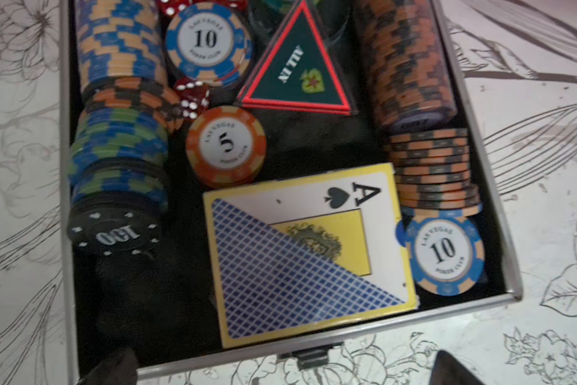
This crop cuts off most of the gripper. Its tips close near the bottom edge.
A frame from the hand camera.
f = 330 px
To grab the card deck at (308, 260), do I steer left or right?
A) left
B) right
Answer:
B
To grab the open case at (437, 314), do I steer left or right?
A) left
B) right
Answer:
B
The open case at (437, 314) — how far ahead of the fingertips along the approach axis?
A) 4.6 centimeters
B) 7.7 centimeters
C) 12.8 centimeters
D) 21.3 centimeters
Answer:
A
Is the card deck at (308, 260) beyond where the jaws end up after a 3 centimeters advance along their pointing direction?
A) No
B) Yes
Answer:
B
